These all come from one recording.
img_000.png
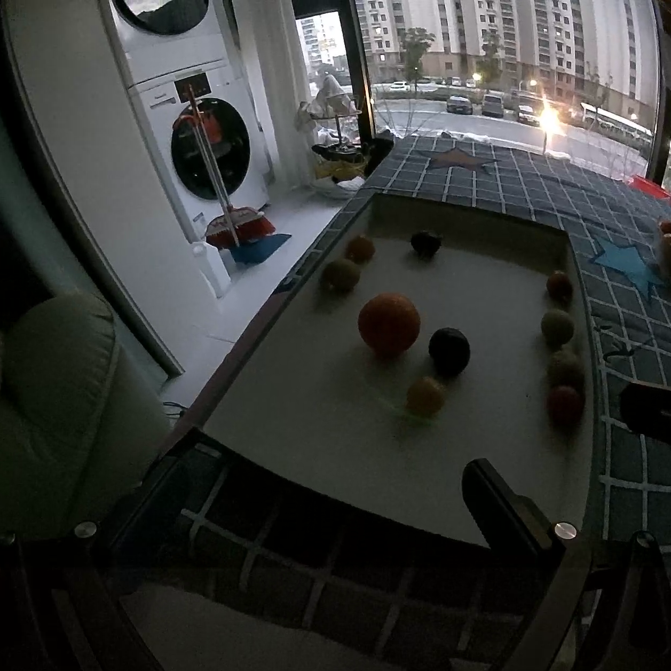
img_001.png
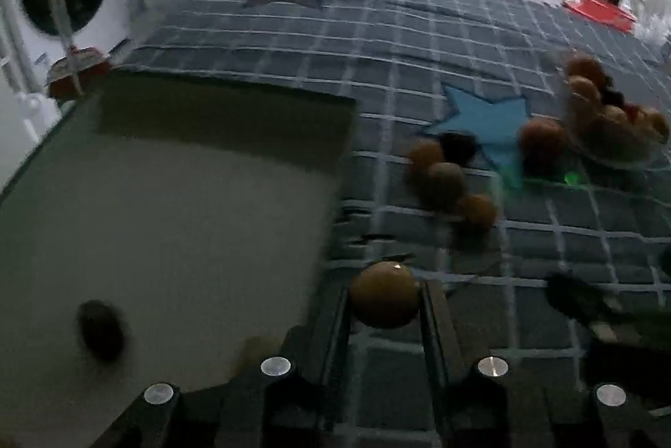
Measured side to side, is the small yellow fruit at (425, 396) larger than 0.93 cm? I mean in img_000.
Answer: Yes.
